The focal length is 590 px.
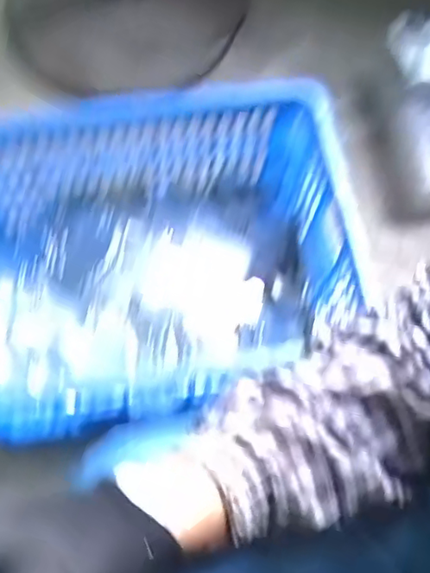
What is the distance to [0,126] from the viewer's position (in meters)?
0.710

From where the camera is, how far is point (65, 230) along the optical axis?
2.695 feet

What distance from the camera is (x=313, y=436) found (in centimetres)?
32.6

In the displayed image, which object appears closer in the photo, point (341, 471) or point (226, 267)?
point (341, 471)

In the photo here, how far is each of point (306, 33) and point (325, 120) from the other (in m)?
0.462

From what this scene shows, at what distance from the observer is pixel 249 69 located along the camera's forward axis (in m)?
1.207

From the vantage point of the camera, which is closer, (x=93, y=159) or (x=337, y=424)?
(x=337, y=424)

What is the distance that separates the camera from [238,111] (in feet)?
2.572

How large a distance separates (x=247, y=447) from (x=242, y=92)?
0.527 m

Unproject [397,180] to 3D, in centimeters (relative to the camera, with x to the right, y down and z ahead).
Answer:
(29.0, -16.4, 102.1)

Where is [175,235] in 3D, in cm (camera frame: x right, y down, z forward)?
(-5.8, -7.0, 86.4)

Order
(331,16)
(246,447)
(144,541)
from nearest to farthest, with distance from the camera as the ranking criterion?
(144,541) → (246,447) → (331,16)

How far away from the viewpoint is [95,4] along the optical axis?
1085mm

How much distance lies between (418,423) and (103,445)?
1.550 feet

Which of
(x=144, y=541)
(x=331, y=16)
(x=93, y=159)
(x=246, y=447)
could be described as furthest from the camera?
(x=331, y=16)

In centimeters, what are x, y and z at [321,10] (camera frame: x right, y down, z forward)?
(17.1, -44.7, 107.7)

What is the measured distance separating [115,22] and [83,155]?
0.441 meters

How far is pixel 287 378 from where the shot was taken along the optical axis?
0.351m

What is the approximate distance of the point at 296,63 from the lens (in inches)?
47.13

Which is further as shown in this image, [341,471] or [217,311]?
[217,311]

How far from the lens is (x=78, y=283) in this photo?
0.830 metres

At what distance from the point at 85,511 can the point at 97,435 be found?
1.527 ft

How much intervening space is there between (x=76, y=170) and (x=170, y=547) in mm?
602
